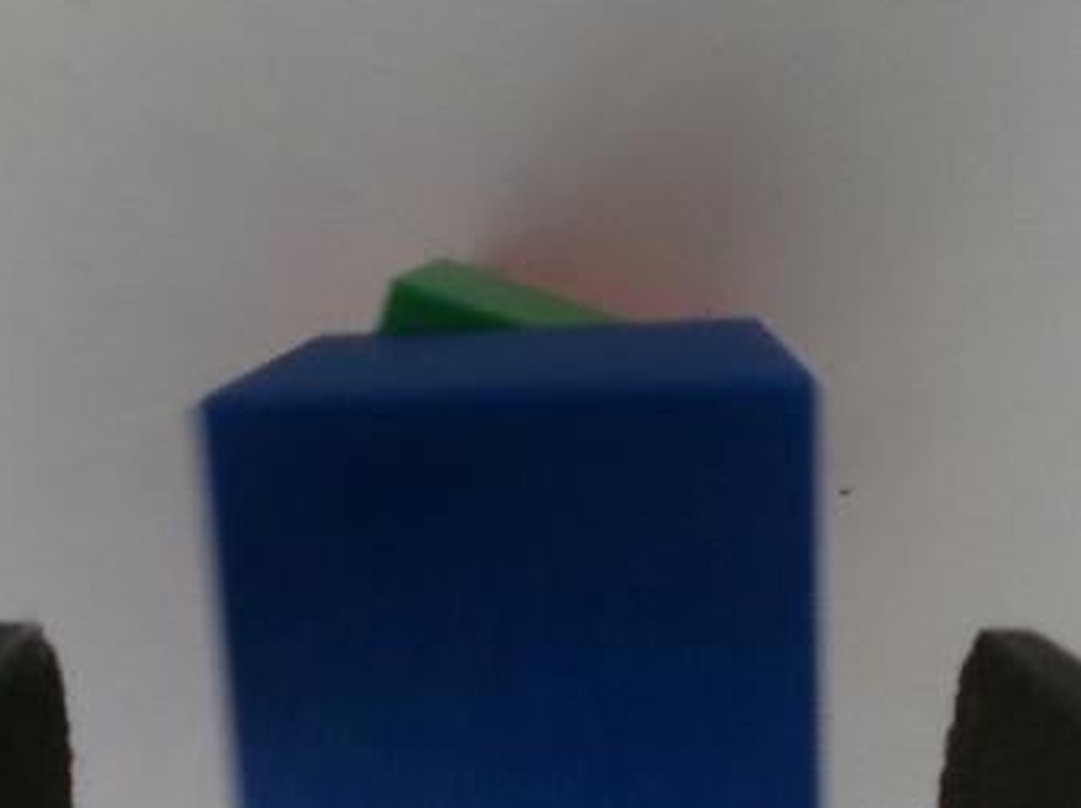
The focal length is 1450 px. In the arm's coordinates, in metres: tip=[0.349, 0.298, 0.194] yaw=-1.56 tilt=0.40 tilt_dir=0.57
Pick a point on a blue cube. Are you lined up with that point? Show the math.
Blue cube: pixel (511, 505)
Spot straight below the gripper: (544, 665)
Gap right in the picture ≈ -0.003 m
Gap up in the picture ≈ 0.016 m
Picture right, in the arm's axes = (cos(yaw), sin(yaw)) = (cos(-1.56), sin(-1.56)) = (0.011, -1.000)
Picture up, in the arm's axes = (-sin(yaw), cos(yaw)) = (1.000, 0.011)
Move = gap right * picture right + gap up * picture up = -0.003 * (0.011, -1.000) + 0.016 * (1.000, 0.011) = (0.016, 0.003) m
Goal = tip + move = (0.349, 0.298) + (0.016, 0.003) = (0.365, 0.301) m
Length of the move = sqrt(0.016^2 + 0.003^2) = 0.016 m
Lined up (within 0.02 m)? 0.016 < 0.02, so yes
